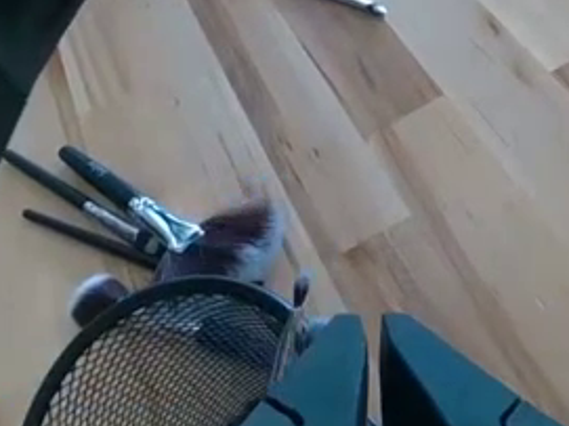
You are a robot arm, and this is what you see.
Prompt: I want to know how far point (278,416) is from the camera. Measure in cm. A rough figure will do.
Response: Looks like 7 cm.

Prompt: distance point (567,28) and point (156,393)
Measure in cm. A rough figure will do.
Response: It's about 25 cm.

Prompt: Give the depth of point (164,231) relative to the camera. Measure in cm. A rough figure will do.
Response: Close to 32 cm.

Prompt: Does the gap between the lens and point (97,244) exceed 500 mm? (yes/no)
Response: No

